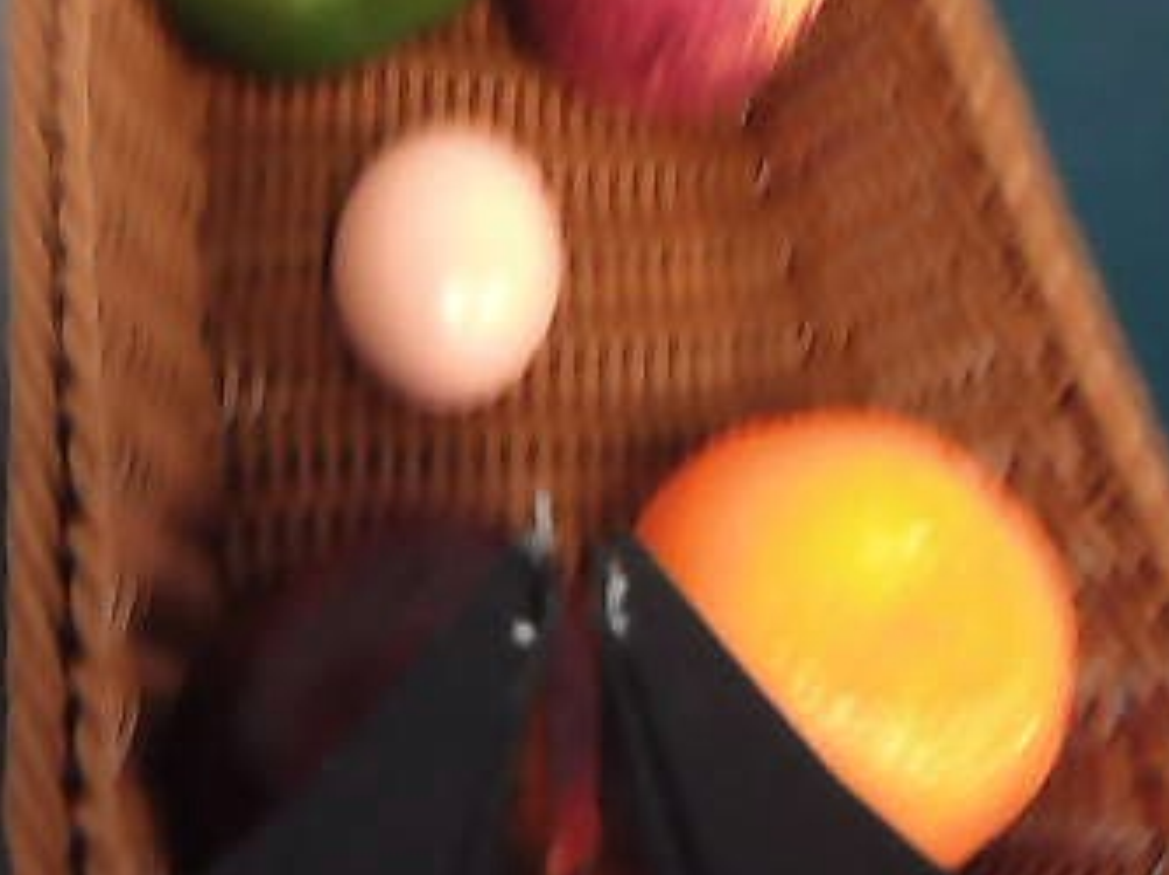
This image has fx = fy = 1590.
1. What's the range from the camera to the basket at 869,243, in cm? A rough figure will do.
~34 cm
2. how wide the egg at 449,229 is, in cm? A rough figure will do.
~4 cm
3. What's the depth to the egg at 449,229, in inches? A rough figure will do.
~12 in
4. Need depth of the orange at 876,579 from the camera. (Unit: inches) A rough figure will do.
~10 in
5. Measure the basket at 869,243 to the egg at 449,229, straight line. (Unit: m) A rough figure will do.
~0.10 m
